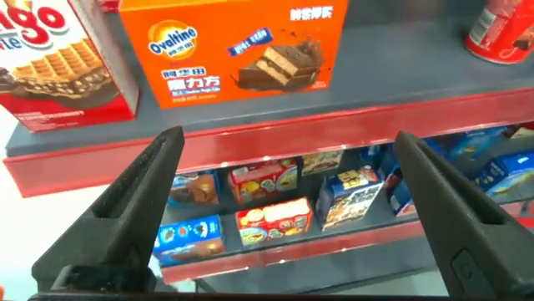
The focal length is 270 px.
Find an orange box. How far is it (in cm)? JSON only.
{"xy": [230, 49], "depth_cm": 24.8}
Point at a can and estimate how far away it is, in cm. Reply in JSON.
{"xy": [499, 38], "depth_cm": 32.5}
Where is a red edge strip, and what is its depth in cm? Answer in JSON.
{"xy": [409, 230], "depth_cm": 68.8}
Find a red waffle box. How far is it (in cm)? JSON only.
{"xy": [69, 88], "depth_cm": 24.4}
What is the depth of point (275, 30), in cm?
23.9
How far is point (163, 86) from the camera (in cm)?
27.3
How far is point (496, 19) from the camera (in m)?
0.317
